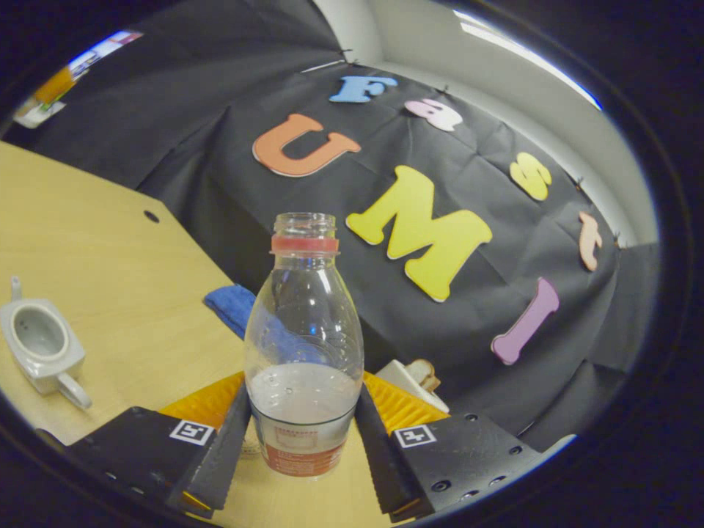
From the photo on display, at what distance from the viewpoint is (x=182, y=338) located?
0.849 ft

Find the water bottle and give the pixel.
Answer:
(303,345)

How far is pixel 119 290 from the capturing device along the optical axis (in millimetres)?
220

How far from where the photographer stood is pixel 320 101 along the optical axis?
78.1cm

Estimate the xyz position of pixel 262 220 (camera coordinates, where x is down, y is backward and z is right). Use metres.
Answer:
(-0.144, -0.625, -0.253)

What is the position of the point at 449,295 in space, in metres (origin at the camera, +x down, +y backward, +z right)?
(0.093, -0.586, 0.266)

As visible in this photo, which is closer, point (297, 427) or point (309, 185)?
point (297, 427)

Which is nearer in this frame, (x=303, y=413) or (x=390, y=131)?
(x=303, y=413)

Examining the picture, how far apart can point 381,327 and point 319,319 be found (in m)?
0.51

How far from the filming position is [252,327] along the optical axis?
0.10 metres

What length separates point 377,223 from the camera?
2.091 feet

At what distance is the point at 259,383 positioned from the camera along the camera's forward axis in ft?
0.30

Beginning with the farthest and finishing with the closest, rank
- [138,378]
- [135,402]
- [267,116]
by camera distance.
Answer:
1. [267,116]
2. [138,378]
3. [135,402]

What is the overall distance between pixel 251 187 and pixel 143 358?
628mm

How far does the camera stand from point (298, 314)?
9.7 cm

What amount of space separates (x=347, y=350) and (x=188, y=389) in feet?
0.79

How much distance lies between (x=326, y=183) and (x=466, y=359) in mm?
704

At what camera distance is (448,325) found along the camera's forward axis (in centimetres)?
56.8
